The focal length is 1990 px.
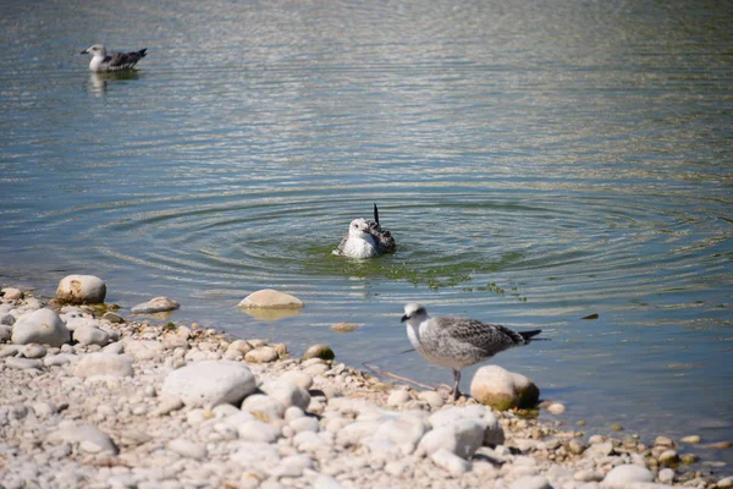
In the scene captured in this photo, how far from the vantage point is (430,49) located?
260 ft

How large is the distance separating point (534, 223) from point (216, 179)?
10.4 metres

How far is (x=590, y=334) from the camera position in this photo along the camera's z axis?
79.6ft

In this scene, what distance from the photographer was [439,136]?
50281 mm

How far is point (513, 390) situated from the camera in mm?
19984

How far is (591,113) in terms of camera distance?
54.7 m

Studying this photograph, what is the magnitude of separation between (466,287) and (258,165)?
17959 mm

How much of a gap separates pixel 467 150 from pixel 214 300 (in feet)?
65.8

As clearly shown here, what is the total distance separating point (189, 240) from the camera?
33.8m

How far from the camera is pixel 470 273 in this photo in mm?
29344

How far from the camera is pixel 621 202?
1453 inches

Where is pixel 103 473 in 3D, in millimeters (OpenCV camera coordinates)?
(-2083, 1812, 15742)

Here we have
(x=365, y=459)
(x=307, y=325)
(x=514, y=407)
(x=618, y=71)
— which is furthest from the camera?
(x=618, y=71)

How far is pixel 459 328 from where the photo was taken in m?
20.0

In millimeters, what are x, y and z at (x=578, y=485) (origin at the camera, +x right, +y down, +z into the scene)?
(1757, 2001, 16500)

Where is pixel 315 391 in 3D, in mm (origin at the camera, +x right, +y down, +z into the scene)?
(-511, 1483, 20047)

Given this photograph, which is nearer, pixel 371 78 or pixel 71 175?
pixel 71 175

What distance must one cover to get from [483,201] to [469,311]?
12150 mm

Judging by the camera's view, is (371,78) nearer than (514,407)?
No

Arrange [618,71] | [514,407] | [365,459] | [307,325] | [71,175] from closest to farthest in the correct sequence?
[365,459] < [514,407] < [307,325] < [71,175] < [618,71]

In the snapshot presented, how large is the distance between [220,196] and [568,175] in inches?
292

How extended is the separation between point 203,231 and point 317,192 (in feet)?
19.0
